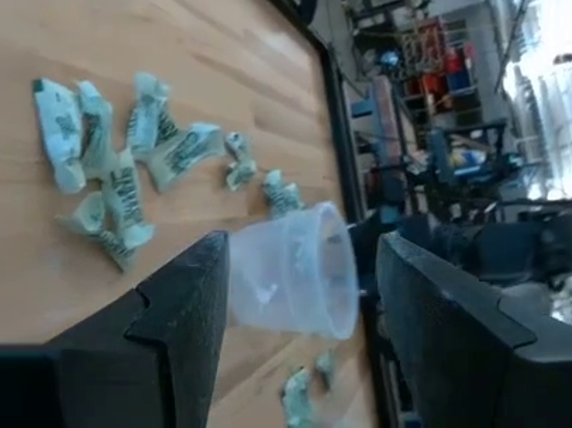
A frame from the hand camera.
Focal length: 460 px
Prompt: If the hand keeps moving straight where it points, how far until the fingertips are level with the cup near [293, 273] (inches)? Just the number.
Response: 7.2

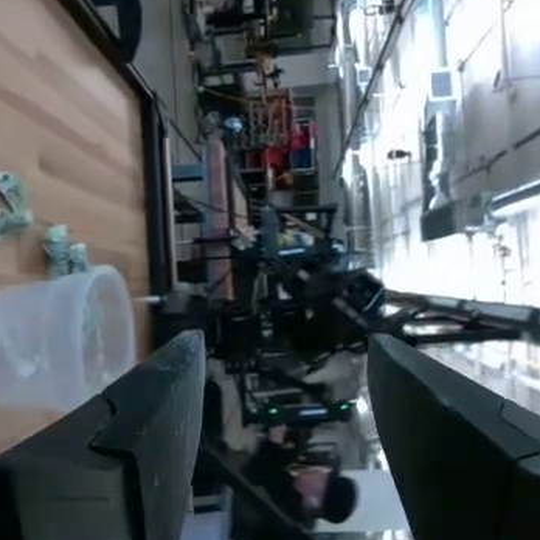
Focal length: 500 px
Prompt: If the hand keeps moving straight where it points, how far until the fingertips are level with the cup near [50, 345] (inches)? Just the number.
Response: 6.9

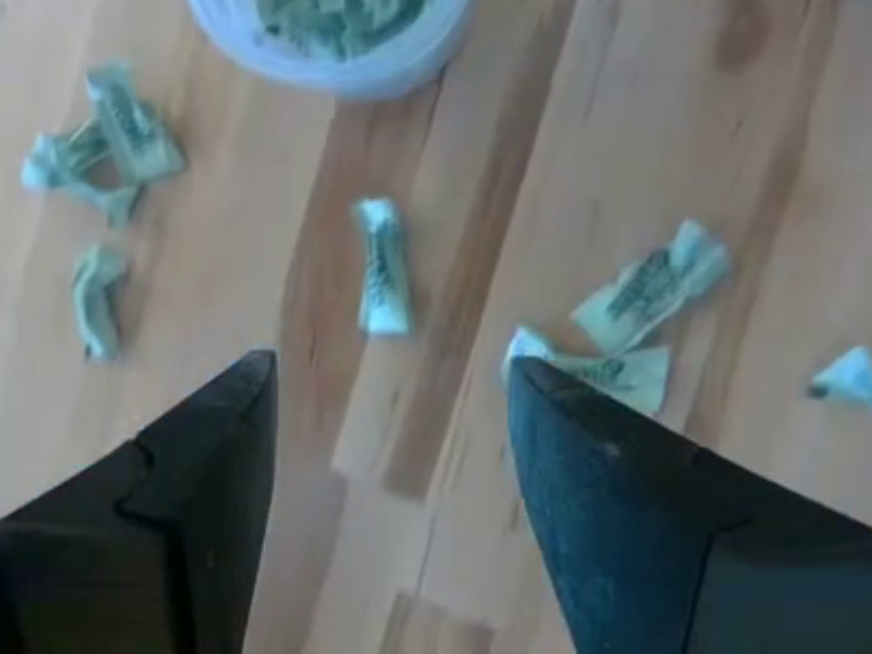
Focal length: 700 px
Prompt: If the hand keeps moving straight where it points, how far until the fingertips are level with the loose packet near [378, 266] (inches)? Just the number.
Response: 7.3

